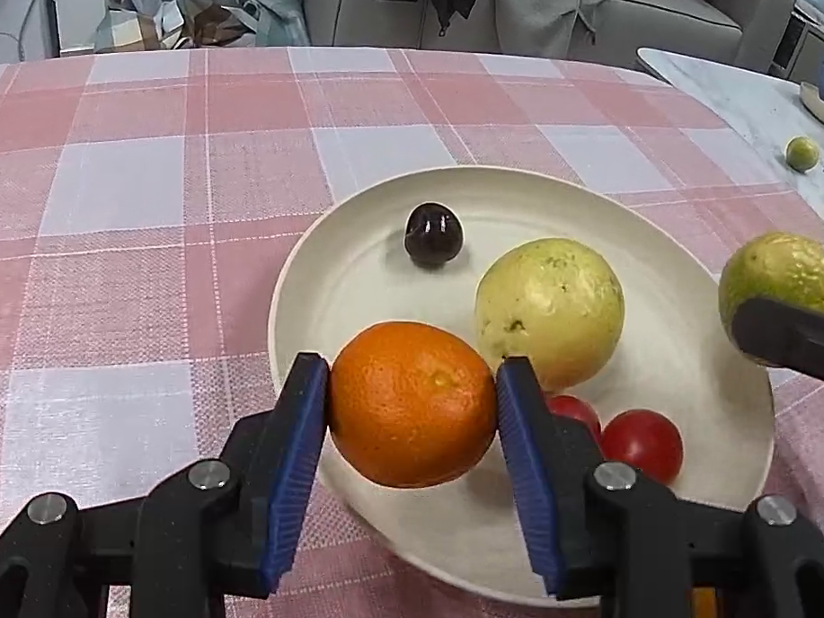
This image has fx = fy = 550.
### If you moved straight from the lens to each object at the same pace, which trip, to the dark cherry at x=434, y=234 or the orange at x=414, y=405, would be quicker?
the orange

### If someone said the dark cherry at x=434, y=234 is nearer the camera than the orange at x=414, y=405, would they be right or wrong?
wrong

